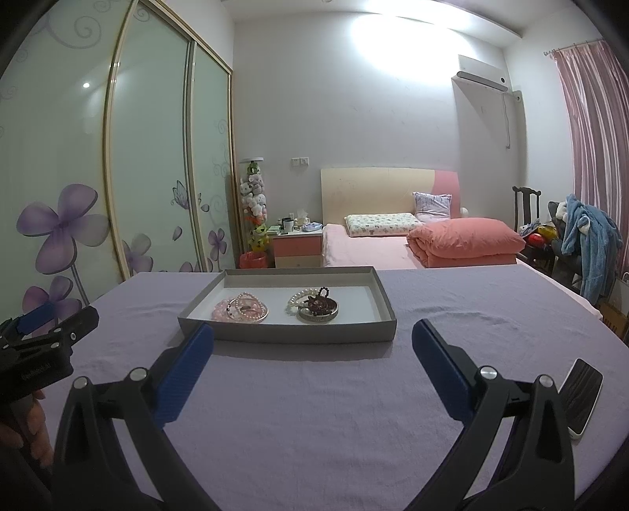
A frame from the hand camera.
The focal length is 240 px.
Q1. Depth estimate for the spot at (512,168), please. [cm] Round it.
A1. It's 209 centimeters away.

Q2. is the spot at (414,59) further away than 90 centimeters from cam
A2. yes

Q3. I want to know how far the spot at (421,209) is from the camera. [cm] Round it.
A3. Roughly 216 centimeters.

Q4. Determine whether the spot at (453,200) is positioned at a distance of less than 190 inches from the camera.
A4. yes

